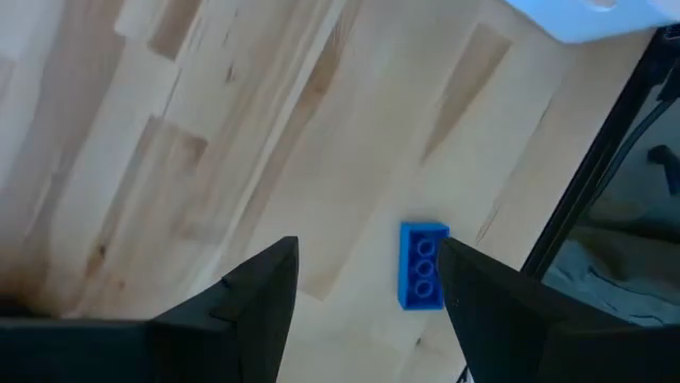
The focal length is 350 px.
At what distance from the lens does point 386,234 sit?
11.09 inches

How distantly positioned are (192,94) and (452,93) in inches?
7.67

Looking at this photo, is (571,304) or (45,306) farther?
(45,306)

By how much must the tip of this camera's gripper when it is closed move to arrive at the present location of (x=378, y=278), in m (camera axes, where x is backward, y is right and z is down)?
(-0.177, 0.020, 0.050)

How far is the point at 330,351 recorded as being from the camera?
292mm

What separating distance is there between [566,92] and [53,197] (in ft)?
1.320

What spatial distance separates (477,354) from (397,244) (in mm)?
201

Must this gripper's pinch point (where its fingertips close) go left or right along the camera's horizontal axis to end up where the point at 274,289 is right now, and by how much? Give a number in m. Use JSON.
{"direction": "left", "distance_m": 0.025}

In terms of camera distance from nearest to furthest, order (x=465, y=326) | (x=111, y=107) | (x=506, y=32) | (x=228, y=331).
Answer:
(x=228, y=331), (x=465, y=326), (x=111, y=107), (x=506, y=32)

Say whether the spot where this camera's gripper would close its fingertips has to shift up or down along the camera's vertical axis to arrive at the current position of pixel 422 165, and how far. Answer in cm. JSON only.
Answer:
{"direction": "up", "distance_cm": 4.3}

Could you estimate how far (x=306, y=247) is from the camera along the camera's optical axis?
10.79 inches

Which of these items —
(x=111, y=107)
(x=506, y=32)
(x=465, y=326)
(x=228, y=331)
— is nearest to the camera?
(x=228, y=331)

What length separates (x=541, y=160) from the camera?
289 mm

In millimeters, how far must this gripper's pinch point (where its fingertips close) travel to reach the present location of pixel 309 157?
165

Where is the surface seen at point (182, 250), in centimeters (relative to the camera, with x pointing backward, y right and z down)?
(-26.1, -12.2, 4.2)

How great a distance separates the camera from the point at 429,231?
0.263 m

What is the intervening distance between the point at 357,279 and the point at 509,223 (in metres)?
0.139

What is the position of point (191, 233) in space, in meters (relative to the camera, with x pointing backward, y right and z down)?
(-0.260, -0.114, 0.029)

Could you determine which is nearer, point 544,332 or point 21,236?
point 544,332

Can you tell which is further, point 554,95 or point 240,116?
point 554,95

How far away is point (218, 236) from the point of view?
0.263 metres

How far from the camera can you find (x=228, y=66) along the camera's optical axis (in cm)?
24.5

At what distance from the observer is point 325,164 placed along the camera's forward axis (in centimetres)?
26.6

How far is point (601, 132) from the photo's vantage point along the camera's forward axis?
0.290 m

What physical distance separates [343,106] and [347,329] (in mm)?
182

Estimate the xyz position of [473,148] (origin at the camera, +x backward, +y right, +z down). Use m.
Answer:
(-0.280, 0.106, -0.038)

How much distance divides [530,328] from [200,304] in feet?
0.205
